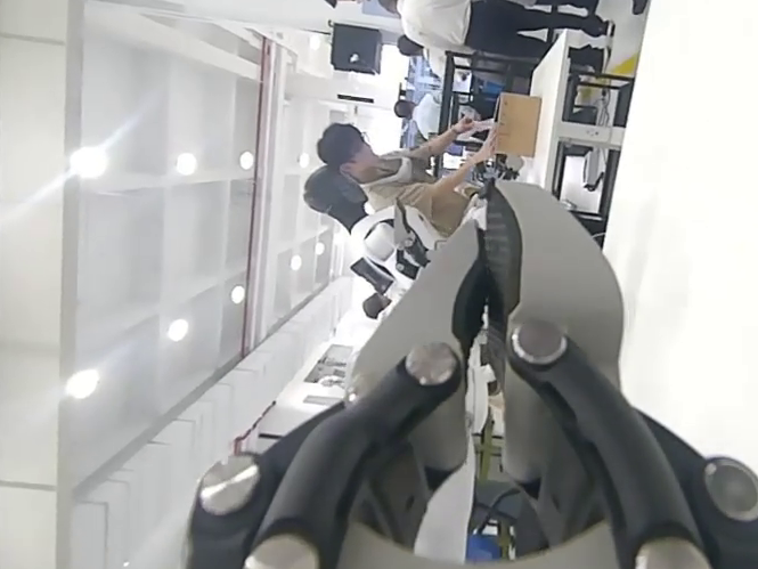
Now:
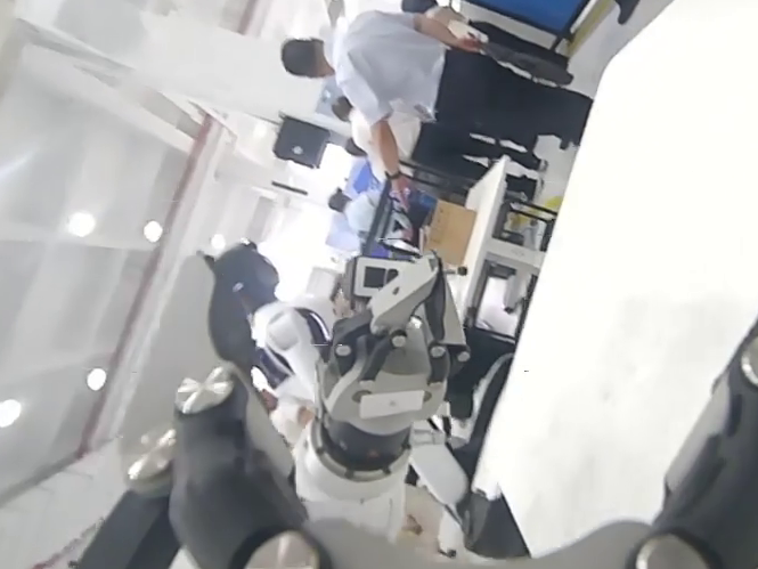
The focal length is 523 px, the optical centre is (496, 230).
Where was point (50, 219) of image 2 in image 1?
[160, 165]
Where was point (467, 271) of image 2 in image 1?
[541, 160]
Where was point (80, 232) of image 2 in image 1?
[187, 171]
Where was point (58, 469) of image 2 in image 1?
[230, 368]
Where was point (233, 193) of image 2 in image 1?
[305, 111]
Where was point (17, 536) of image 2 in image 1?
[214, 421]
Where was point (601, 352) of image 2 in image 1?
[694, 246]
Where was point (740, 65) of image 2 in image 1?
out of view
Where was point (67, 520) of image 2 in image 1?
[247, 406]
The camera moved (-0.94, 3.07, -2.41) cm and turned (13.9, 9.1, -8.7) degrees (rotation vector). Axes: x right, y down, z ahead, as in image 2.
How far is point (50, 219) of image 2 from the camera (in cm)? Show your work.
Match in image 1: (160, 165)
Lens distortion: too large to triangulate
Depth by eye ≈ 327.8 cm
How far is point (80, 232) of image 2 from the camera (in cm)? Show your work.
Match in image 1: (187, 171)
Lens distortion: too large to triangulate
Depth by eye ≈ 355.2 cm
